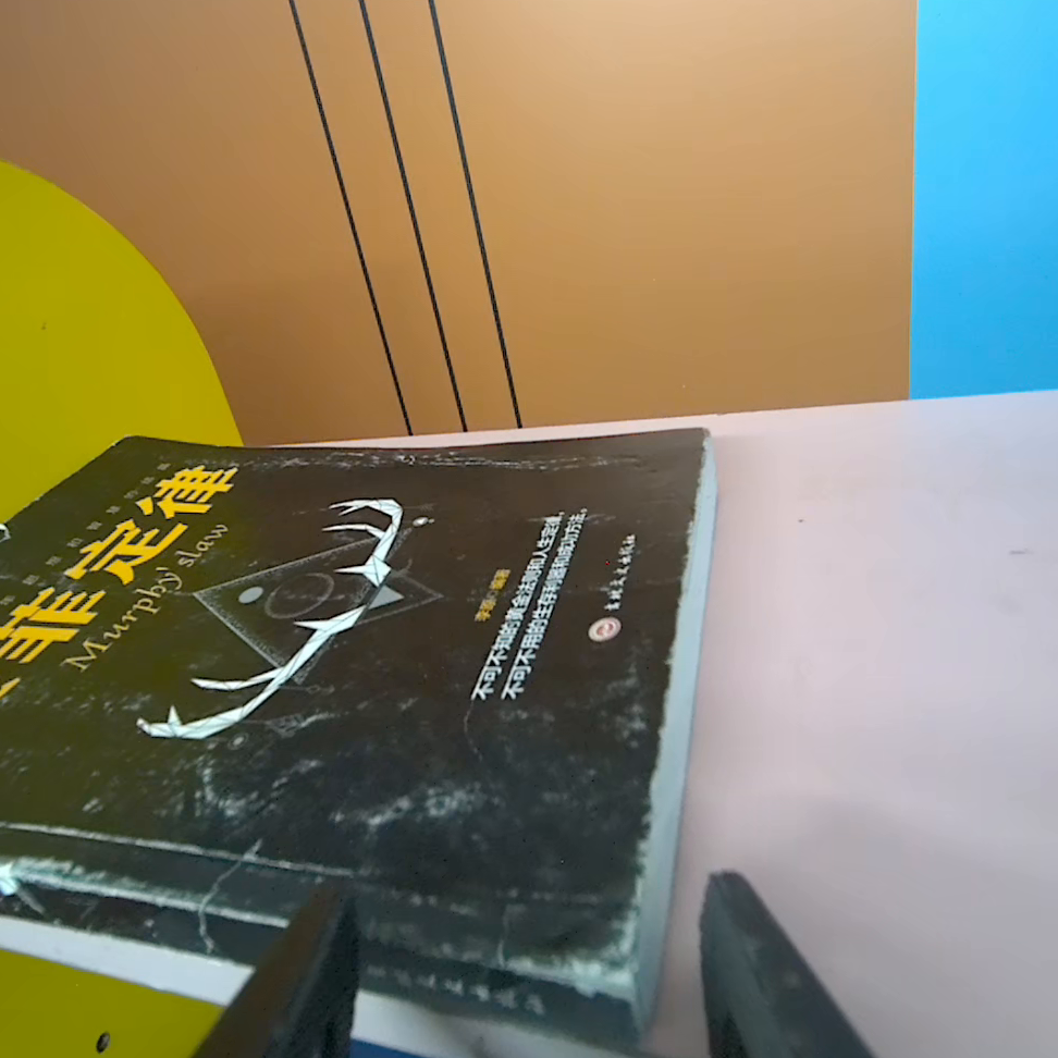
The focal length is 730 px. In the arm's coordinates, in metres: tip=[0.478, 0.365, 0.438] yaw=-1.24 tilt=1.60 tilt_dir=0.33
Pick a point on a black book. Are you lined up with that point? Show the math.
Black book: pixel (259, 675)
Spot straight below the gripper: (520, 913)
Offset right in the image: about -0.050 m
Offset up in the image: about 0.051 m
Image right, in the arm's axes = (cos(yaw), sin(yaw)) = (cos(-1.24), sin(-1.24)) = (0.325, -0.946)
Image up, in the arm's axes = (-sin(yaw), cos(yaw)) = (0.946, 0.325)
Move = offset right * image right + offset up * image up = -0.050 * (0.325, -0.946) + 0.051 * (0.946, 0.325) = (0.032, 0.064) m
Goal = tip + move = (0.478, 0.365) + (0.032, 0.064) = (0.510, 0.429) m
Length of the move = sqrt(0.032^2 + 0.064^2) = 0.072 m
Lined up (within 0.02 m)? 0.072 >= 0.02, so no
